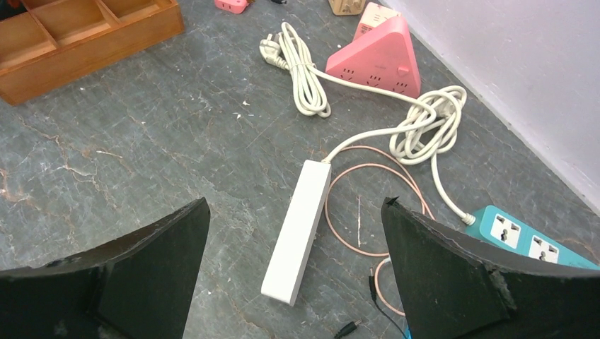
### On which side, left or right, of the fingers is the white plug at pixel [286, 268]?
Left, that's it.

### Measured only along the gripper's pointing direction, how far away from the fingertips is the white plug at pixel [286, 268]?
Roughly 3.4 centimeters ahead of the tips.

